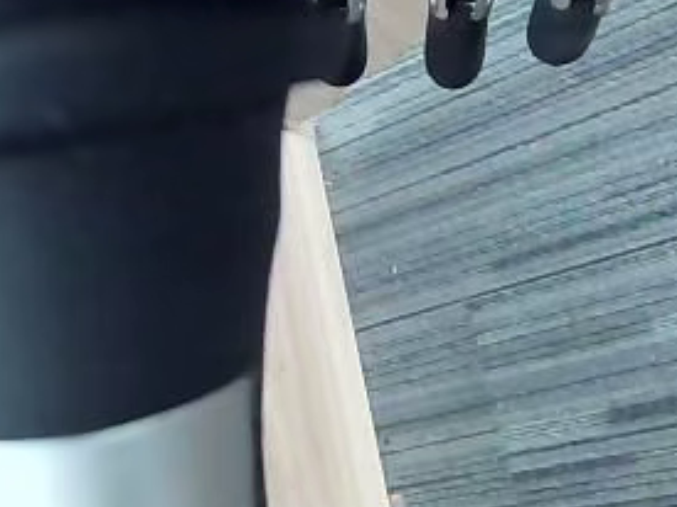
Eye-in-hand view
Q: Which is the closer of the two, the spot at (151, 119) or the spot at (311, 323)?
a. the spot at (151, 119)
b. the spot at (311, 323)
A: a
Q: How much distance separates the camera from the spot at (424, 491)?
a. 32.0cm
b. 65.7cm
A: b
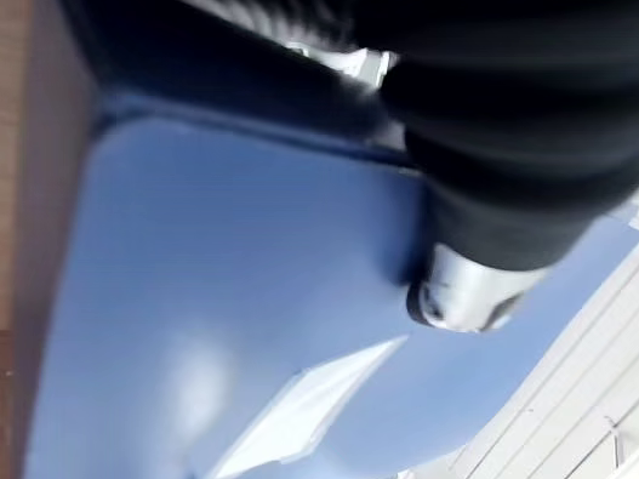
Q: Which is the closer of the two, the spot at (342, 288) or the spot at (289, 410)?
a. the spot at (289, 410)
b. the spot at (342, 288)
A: b
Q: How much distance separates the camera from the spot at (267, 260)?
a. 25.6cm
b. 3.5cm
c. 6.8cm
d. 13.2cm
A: c
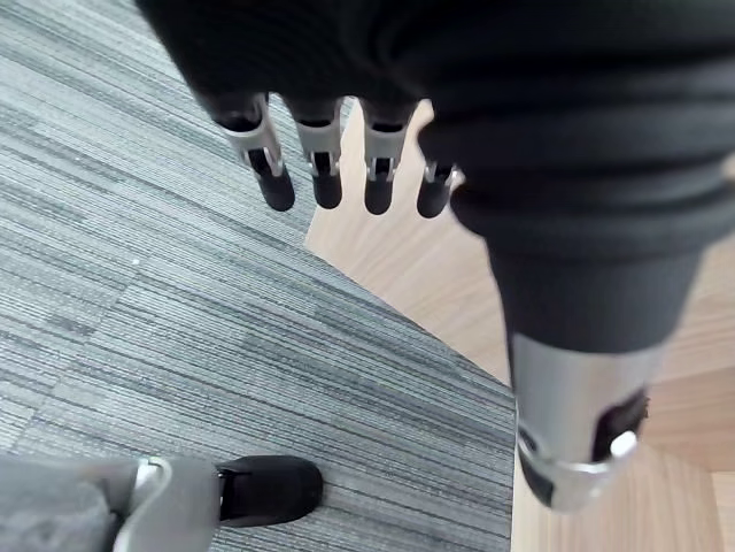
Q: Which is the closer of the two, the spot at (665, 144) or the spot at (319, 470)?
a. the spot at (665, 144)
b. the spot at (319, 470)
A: a
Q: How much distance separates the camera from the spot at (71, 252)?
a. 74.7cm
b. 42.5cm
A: b
